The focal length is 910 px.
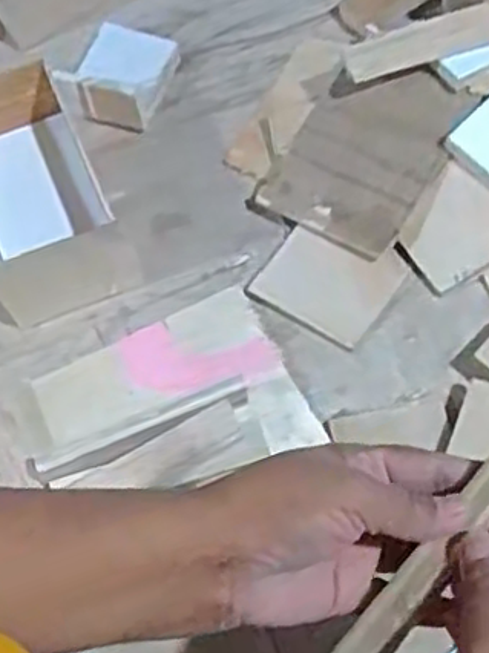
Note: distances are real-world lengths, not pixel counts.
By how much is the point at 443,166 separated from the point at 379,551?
325mm

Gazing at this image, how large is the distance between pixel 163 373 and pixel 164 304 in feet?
0.195

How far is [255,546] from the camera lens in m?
0.348

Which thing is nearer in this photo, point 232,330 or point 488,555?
point 488,555

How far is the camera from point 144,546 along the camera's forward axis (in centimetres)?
34.5

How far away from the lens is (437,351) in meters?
0.591

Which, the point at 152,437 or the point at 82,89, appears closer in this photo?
the point at 152,437

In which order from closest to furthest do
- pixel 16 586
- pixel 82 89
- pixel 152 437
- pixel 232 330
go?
pixel 16 586 → pixel 152 437 → pixel 232 330 → pixel 82 89

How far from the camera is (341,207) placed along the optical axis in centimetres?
63.3

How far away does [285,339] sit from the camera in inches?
24.00

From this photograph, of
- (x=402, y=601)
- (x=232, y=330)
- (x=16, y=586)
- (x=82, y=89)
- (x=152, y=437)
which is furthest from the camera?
(x=82, y=89)

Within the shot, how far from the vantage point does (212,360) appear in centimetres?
59.3

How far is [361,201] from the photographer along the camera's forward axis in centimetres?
62.9

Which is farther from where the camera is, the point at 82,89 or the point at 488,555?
the point at 82,89

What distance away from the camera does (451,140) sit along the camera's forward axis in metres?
0.628

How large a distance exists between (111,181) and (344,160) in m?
0.174

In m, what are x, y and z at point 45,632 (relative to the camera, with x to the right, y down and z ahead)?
(-0.076, 0.116, 0.340)

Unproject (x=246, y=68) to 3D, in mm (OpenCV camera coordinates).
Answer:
(2, -198, 723)

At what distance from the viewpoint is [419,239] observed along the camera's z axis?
619 mm

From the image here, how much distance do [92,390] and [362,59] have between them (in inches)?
11.98

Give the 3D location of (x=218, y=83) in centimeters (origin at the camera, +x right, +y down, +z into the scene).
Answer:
(-1.9, -18.5, 71.9)

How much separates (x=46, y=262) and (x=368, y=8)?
1.084 feet

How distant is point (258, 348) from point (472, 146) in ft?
0.664
